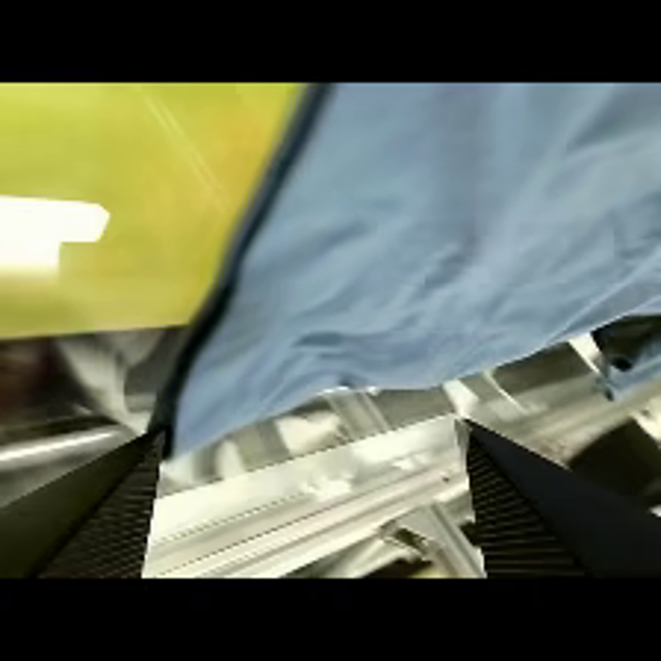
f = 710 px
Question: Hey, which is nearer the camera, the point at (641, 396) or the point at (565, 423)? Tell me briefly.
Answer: The point at (565, 423), it seems.

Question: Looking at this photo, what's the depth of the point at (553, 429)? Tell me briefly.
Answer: Close to 61.1 centimeters.

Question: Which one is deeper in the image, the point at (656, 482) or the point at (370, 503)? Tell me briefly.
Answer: My answer is the point at (656, 482).

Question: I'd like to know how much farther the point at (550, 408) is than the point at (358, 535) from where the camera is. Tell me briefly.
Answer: by 11.6 centimeters

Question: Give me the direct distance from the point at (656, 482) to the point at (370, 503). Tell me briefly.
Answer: Just about 39.3 centimeters.

